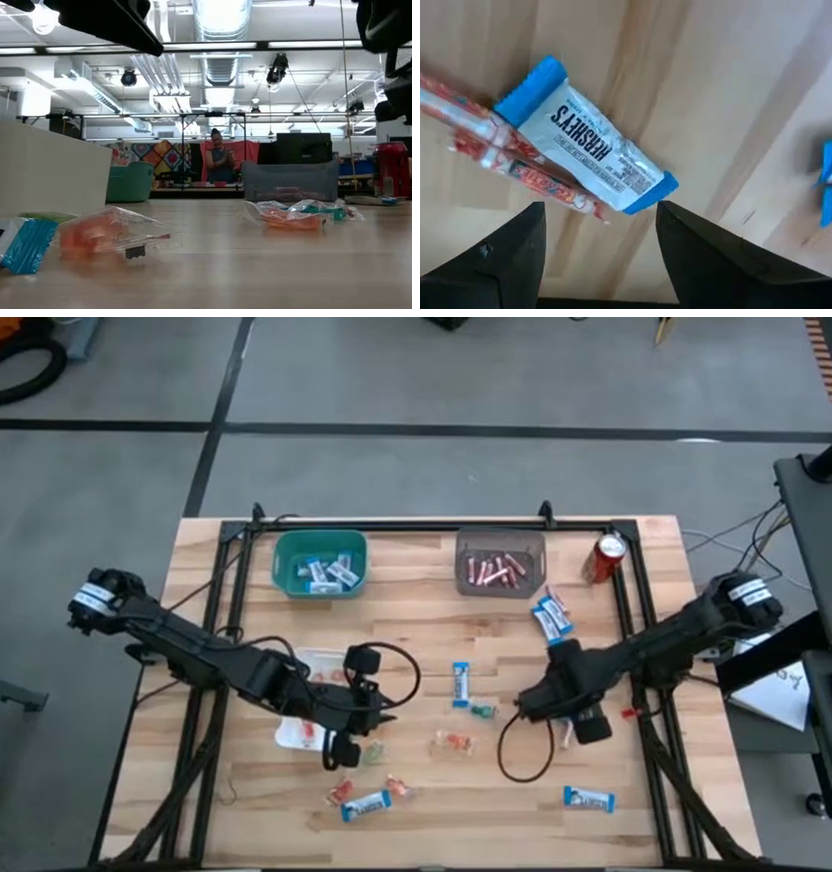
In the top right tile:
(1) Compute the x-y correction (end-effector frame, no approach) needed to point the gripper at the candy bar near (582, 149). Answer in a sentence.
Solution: It needs 1.0 cm left and 1.5 cm up.
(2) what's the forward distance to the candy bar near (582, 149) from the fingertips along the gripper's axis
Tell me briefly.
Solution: Estimated 3.3 cm.
